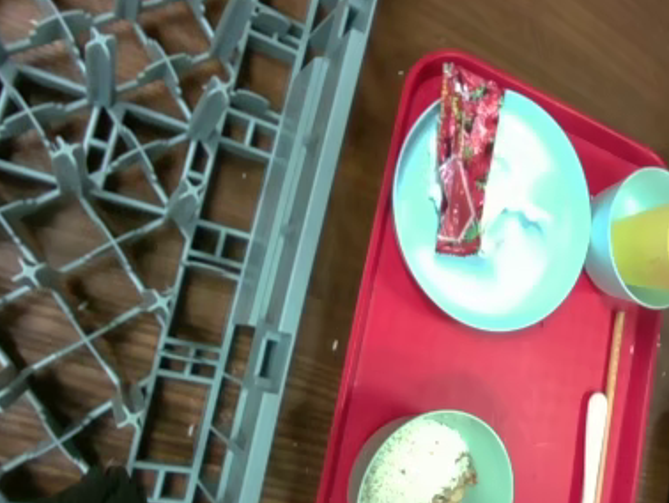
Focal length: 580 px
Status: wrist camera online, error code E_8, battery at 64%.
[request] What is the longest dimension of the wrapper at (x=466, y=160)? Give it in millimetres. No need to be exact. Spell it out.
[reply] One hundred thirty-three millimetres
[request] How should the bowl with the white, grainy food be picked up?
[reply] Grip it by the rim or sides and keep it level so the food doesn't spill.
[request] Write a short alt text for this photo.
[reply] A red tray holding dishes and food sits beside a grey plastic rack on a dark wooden surface.
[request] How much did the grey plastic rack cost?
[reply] The photo can't tell me that.
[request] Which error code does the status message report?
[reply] E_8
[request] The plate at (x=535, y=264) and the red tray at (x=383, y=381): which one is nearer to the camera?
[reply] The red tray
